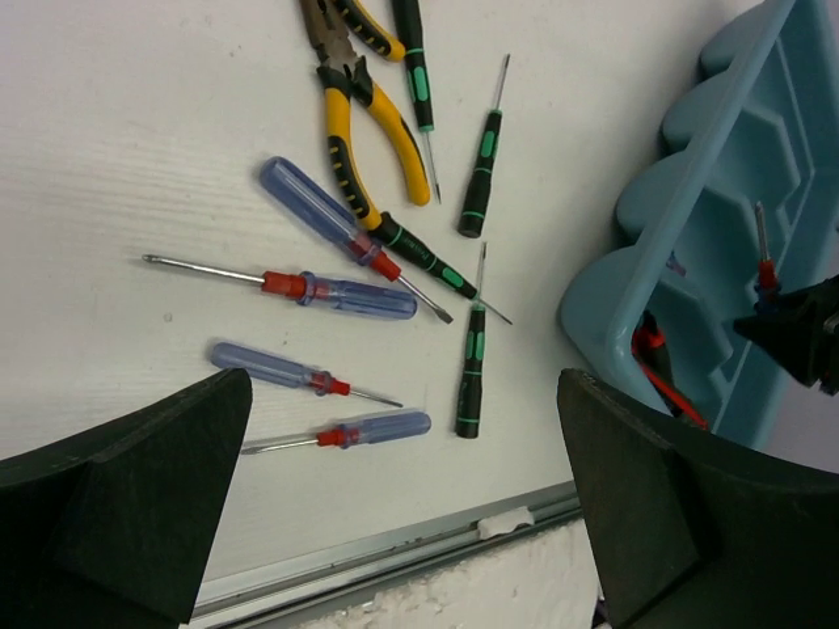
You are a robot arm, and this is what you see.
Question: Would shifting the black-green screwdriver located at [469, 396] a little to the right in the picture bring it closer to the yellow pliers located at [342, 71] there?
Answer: no

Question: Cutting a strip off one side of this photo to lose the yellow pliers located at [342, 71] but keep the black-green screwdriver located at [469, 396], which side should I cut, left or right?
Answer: left

